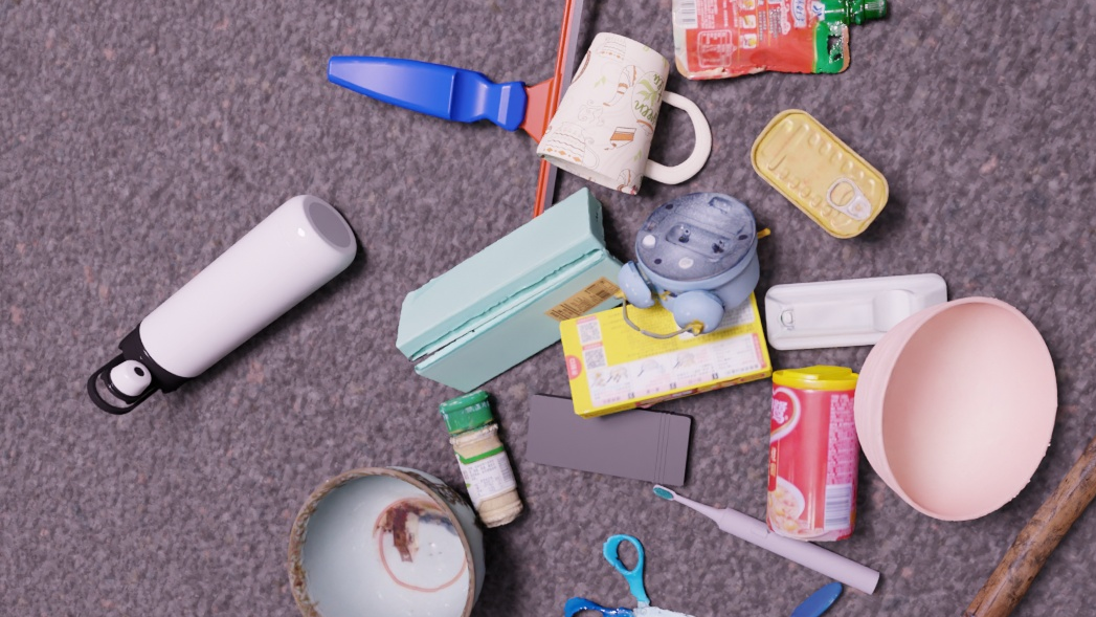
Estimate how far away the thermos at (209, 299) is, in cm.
79.1
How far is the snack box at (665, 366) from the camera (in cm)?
73.2
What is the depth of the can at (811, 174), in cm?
69.3
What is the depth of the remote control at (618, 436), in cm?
77.6
